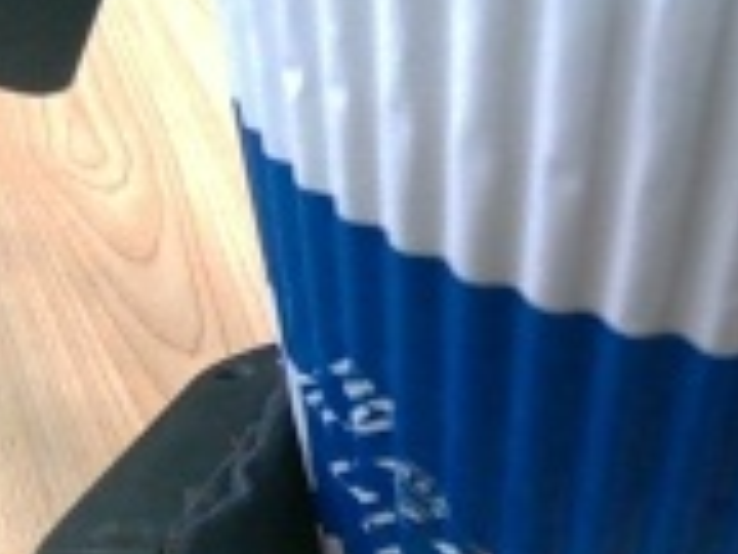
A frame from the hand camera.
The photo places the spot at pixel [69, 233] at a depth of 309 millimetres.
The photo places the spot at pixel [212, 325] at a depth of 278 millimetres.
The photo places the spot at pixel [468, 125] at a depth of 49 millimetres.
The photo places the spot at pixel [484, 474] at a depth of 60 millimetres.
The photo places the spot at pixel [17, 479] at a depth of 235 millimetres.
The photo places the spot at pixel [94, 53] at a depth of 402 millimetres.
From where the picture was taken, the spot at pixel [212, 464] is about 77 millimetres away.
